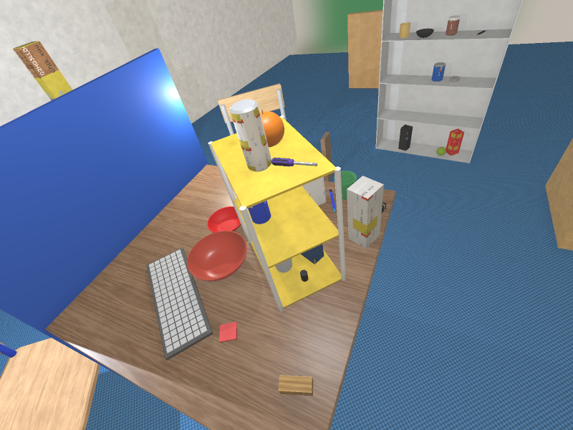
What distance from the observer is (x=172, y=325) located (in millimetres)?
804

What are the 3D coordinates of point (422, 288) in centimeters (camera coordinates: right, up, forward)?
(76.7, -41.2, 162.0)

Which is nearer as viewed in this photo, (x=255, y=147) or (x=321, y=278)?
(x=255, y=147)

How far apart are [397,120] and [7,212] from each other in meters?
2.425

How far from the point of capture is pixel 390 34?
2097 millimetres

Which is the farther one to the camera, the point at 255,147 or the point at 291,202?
the point at 291,202

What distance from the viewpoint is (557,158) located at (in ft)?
7.083

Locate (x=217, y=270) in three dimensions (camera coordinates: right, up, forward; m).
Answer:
(-0.223, -0.179, 0.929)

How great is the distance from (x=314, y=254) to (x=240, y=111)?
47.8 centimetres

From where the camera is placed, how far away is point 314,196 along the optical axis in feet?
3.381

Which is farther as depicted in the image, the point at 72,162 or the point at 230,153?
the point at 72,162

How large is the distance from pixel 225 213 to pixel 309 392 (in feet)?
2.225

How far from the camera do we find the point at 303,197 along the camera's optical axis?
0.814 m

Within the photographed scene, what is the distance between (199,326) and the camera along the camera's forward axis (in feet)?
2.582

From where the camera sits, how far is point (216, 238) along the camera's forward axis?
3.237 ft

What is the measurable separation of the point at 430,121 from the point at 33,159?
2417mm

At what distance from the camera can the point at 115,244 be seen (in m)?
1.048
